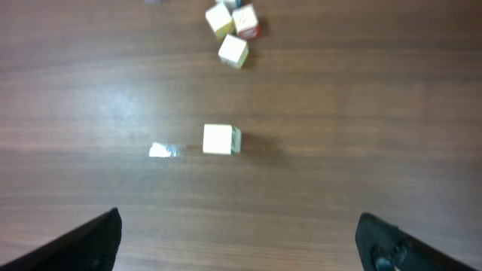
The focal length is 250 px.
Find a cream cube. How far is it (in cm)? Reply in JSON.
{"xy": [221, 141], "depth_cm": 26.4}
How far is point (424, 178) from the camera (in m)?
0.312
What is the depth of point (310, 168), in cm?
33.3
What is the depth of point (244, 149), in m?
0.348
